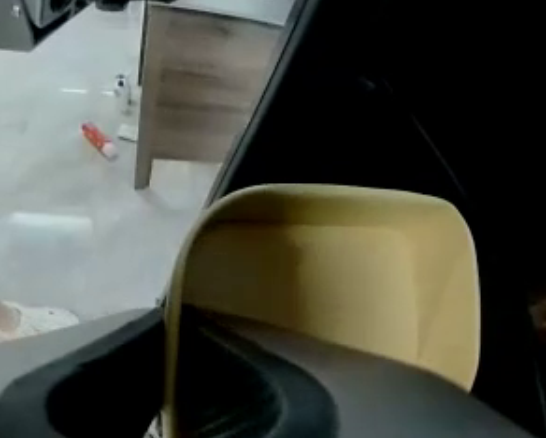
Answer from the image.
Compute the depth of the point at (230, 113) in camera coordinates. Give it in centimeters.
Approximately 85.7 centimeters.
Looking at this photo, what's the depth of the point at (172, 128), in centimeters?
83.2 centimeters from the camera.
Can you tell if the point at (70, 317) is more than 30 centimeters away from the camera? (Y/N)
Y.
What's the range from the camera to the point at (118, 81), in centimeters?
Close to 112.9 centimeters.
